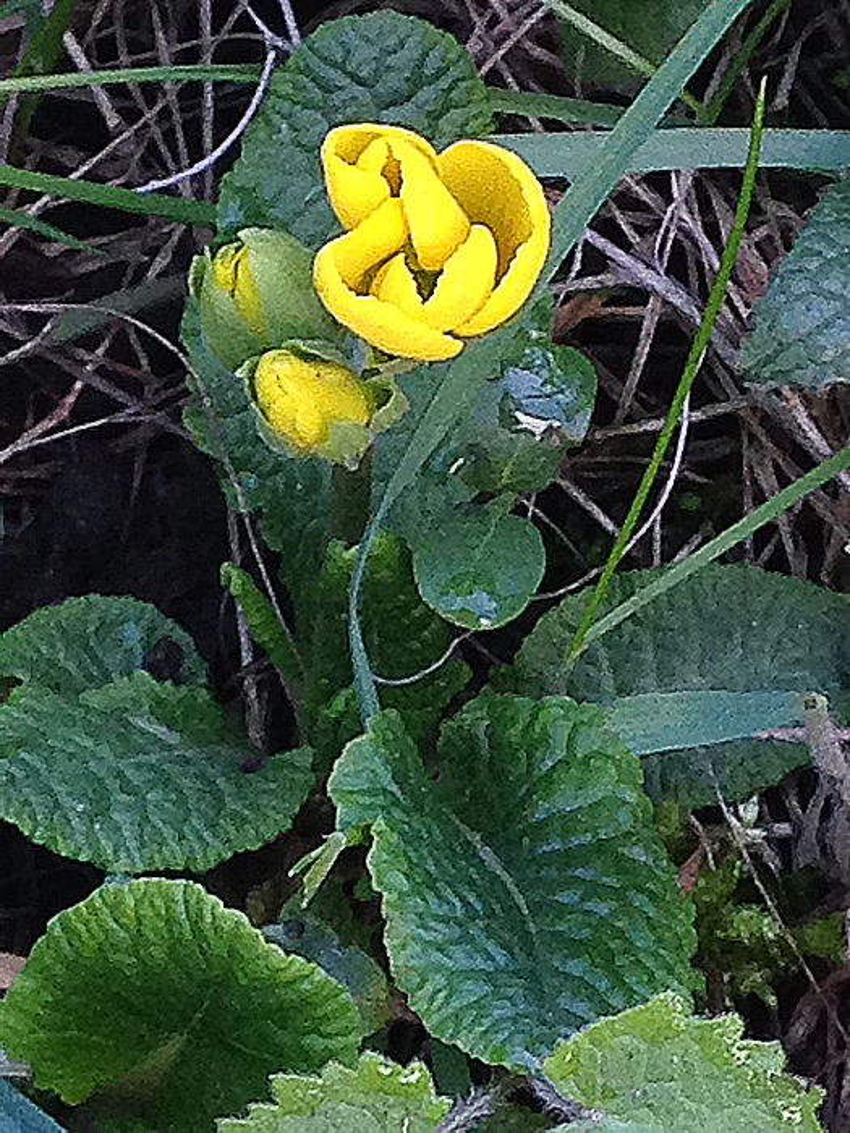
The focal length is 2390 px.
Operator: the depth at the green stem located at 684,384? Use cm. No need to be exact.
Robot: Approx. 28 centimeters
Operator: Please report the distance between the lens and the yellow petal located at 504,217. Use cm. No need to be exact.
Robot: Approx. 26 centimeters
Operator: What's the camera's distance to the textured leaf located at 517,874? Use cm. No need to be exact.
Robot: Approx. 30 centimeters
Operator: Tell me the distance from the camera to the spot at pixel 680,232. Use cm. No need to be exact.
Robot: Approx. 35 centimeters
